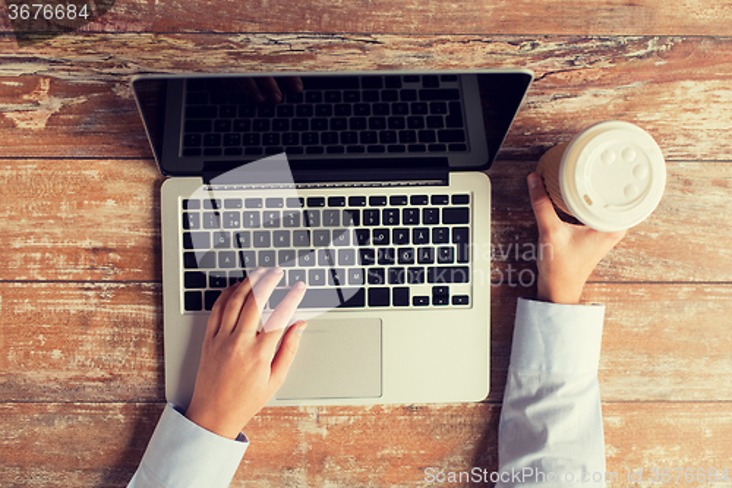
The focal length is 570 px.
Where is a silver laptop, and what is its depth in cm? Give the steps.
Location: (335, 222)
Opposite edges: (133, 90), (488, 304)
Span in the image = √((488 - 133)² + (304 - 90)²) = 415 px
True span ≈ 38.4 cm
Depth = focal length × true span / span in the image = 570 × 38.4 / 415 = 52.7 cm
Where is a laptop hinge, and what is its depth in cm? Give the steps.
Location: (337, 172)
Opposite edges: (202, 175), (448, 169)
Span in the image = √((448 - 202)² + (175 - 169)²) = 246 px
True span ≈ 22.0 cm
Depth = focal length × true span / span in the image = 570 × 22.0 / 246 = 51.0 cm
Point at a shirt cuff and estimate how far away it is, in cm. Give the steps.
Location: (557, 337)
Opposite edges: (514, 339), (600, 336)
Span in the image = √((600 - 514)² + (339 - 336)²) = 86 px
True span ≈ 8.2 cm
Depth = focal length × true span / span in the image = 570 × 8.2 / 86 = 54.3 cm
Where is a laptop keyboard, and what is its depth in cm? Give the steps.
Location: (333, 248)
Opposite edges: (183, 245), (467, 251)
Span in the image = √((467 - 183)² + (251 - 245)²) = 284 px
True span ≈ 26.5 cm
Depth = focal length × true span / span in the image = 570 × 26.5 / 284 = 53.2 cm
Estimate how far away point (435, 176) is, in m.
0.52
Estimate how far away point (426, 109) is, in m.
0.49
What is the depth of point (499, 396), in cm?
57.1
